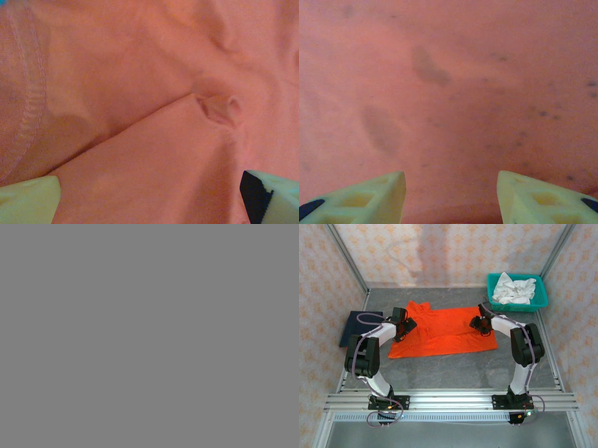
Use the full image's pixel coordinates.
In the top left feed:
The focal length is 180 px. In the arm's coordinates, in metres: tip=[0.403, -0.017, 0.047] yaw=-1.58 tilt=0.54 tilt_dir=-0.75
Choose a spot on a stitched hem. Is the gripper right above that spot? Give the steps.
Stitched hem: at (33, 93)
Spot straight below the gripper: (131, 160)
Gap right in the picture ≈ -0.057 m
Gap up in the picture ≈ 0.045 m
Picture right, in the arm's axes = (cos(yaw), sin(yaw)) = (cos(-1.58), sin(-1.58)) = (-0.009, -1.000)
Picture up, in the arm's axes = (-sin(yaw), cos(yaw)) = (1.000, -0.009)
Move = gap right × picture right + gap up × picture up = -0.057 × (-0.009, -1.000) + 0.045 × (1.000, -0.009) = (0.046, 0.057) m
Goal = tip + move = (0.403, -0.017) + (0.046, 0.057) = (0.449, 0.040) m
Length of the move = √(0.046² + 0.057²) = 0.073 m
Lined up (within 0.02 m)? 0.073 ≥ 0.02, so no
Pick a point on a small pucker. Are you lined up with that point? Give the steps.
Small pucker: at (219, 109)
Spot straight below the gripper: (131, 160)
Gap right in the picture ≈ 0.073 m
Gap up in the picture ≈ 0.033 m
Picture right, in the arm's axes = (cos(yaw), sin(yaw)) = (cos(-1.58), sin(-1.58)) = (-0.009, -1.000)
Picture up, in the arm's axes = (-sin(yaw), cos(yaw)) = (1.000, -0.009)
Move = gap right × picture right + gap up × picture up = 0.073 × (-0.009, -1.000) + 0.033 × (1.000, -0.009) = (0.032, -0.073) m
Goal = tip + move = (0.403, -0.017) + (0.032, -0.073) = (0.435, -0.090) m
Length of the move = √(0.032² + (-0.073)²) = 0.080 m
Lined up (within 0.02 m)? 0.080 ≥ 0.02, so no
